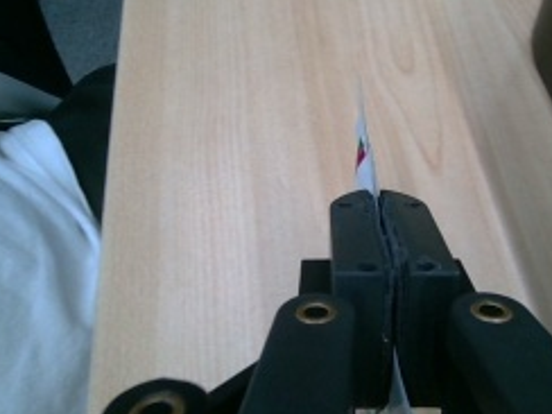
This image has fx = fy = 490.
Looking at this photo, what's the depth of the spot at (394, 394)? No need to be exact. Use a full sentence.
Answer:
The distance between the lens and the spot at (394, 394) is 8 centimeters.
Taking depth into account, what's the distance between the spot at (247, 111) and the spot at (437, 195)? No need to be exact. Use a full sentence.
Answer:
From the spot at (247, 111) to the spot at (437, 195) it is 8 centimeters.
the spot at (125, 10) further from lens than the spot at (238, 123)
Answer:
Yes.
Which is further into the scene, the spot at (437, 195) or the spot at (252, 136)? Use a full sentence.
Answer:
Of the spot at (437, 195) and the spot at (252, 136), the more remote from the camera is the spot at (252, 136).
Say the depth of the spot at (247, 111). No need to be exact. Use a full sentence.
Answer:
The spot at (247, 111) has a depth from the camera of 20 centimeters.
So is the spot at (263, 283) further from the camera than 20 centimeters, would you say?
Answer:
No.
